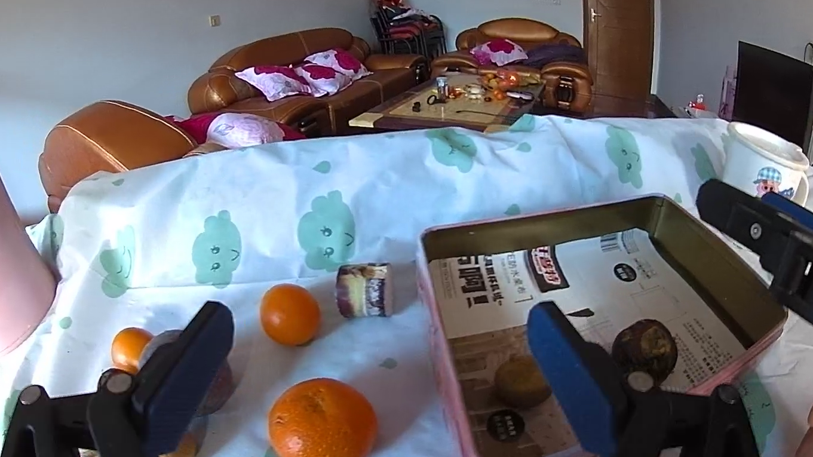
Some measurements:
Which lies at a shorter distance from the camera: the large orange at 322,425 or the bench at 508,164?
the large orange

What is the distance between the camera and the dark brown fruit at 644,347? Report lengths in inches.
5.4 in.

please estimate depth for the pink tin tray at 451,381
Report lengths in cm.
Roughly 12.6 cm.

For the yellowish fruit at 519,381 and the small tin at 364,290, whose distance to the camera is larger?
The small tin is further away.

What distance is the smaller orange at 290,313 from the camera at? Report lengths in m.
Roughly 0.196 m.

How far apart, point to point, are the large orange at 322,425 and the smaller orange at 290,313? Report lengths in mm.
Close to 80 mm.

